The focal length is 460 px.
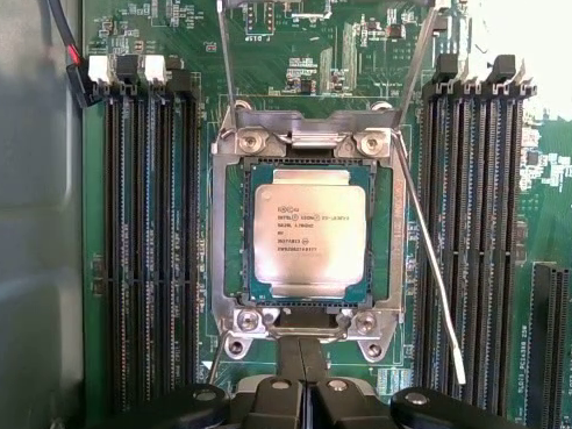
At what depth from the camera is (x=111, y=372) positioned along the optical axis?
0.603 feet

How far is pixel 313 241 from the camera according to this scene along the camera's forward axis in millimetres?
177

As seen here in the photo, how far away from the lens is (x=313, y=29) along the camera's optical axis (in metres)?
0.182

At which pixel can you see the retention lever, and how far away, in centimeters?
(438, 276), 18.2 centimeters

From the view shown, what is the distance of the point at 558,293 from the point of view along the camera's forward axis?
0.180 meters

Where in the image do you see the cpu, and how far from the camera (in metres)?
[308,230], 0.177 metres

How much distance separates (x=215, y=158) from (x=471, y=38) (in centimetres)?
11.1

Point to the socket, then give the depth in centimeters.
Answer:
(230, 233), 18.3 centimeters

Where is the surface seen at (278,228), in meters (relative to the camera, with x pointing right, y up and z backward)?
(-0.003, -0.005, -0.177)

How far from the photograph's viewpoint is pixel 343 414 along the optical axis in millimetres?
95

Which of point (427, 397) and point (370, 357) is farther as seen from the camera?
point (370, 357)

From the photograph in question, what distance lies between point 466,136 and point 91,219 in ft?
0.499

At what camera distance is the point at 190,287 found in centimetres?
18.3

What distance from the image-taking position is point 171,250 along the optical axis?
0.598 ft

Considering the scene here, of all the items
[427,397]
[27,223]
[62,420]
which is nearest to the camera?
[427,397]

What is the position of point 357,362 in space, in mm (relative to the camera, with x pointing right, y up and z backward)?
(29, -61, -187)

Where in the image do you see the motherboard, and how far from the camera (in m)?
[287,59], 0.182 m

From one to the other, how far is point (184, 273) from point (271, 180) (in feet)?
0.169

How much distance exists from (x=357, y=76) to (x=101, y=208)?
115mm

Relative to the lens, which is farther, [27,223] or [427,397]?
[27,223]

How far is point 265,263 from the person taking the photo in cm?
17.7
